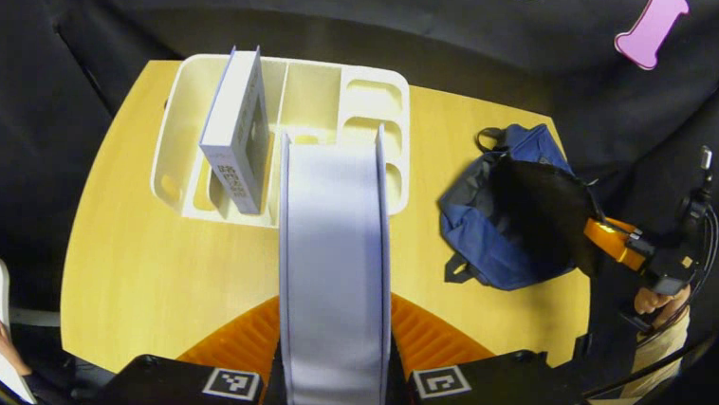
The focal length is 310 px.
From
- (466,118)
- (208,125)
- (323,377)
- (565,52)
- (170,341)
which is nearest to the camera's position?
(323,377)

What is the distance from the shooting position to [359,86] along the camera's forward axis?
409 mm

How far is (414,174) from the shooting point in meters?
0.583

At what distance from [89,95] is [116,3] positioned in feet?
1.222

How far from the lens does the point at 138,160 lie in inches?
17.64

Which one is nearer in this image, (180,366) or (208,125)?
(180,366)

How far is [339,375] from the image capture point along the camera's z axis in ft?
0.312

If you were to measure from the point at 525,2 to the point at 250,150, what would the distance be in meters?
0.569

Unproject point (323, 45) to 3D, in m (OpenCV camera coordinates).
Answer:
(-0.068, -0.356, 0.524)

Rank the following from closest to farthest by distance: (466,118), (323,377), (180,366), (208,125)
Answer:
(180,366), (323,377), (208,125), (466,118)

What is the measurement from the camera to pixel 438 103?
0.662 m

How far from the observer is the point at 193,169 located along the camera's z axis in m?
0.458

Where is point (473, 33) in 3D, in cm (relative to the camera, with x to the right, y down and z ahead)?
(23.3, -36.4, 47.2)

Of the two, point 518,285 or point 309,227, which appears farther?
point 518,285

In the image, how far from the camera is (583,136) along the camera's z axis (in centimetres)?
69.1

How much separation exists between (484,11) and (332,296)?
23.20 inches

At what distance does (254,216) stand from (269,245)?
2.23 inches

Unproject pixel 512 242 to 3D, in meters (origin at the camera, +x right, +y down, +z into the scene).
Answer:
(0.303, 0.097, 0.540)

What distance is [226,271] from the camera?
427 millimetres

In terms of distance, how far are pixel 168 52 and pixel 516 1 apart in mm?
765

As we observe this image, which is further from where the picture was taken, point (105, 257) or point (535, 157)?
point (535, 157)

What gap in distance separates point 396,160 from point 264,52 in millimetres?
413

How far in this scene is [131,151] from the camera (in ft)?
1.470
